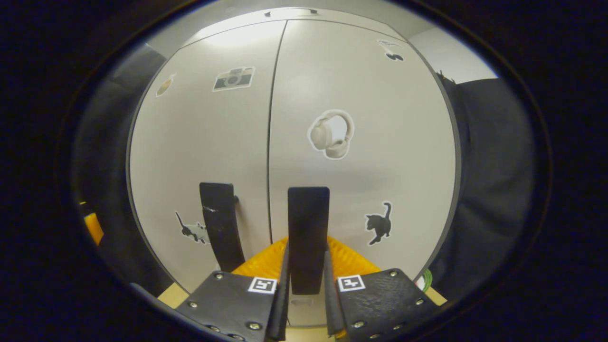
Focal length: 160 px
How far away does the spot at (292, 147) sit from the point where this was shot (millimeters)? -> It's roughly 135 millimeters from the lens.
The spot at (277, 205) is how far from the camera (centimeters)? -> The depth is 13.8 centimeters.
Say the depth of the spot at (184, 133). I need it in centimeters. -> 12.9 centimeters from the camera.
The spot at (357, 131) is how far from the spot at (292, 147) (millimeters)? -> Looks like 65 millimeters.
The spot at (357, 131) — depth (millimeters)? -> Approximately 136 millimeters.
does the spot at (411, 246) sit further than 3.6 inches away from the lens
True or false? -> true
